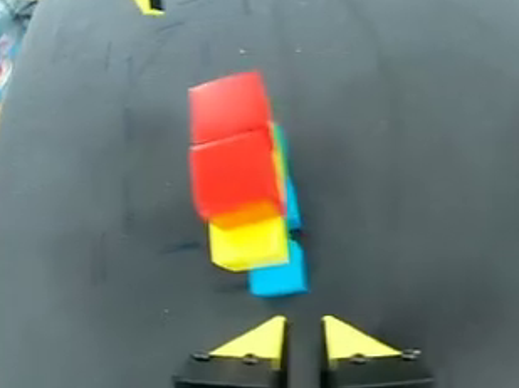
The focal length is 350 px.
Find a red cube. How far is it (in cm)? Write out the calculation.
Position in the image: (229, 104)
Edge pixels: (190, 116), (265, 97)
Size in pixels = sqrt((265 - 190)**2 + (116 - 97)**2) = 77 px
Actual size ~ 3.3 cm
Depth = focal length * actual size / size in pixels = 350 * 3.3 / 77 = 15.0 cm
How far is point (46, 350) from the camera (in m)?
0.226
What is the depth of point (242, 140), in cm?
13.7
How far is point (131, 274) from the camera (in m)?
0.244
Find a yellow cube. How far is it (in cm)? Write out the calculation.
Position in the image: (256, 246)
Edge pixels: (210, 249), (288, 240)
Size in pixels = sqrt((288 - 210)**2 + (249 - 240)**2) = 79 px
Actual size ~ 3.6 cm
Depth = focal length * actual size / size in pixels = 350 * 3.6 / 79 = 15.9 cm
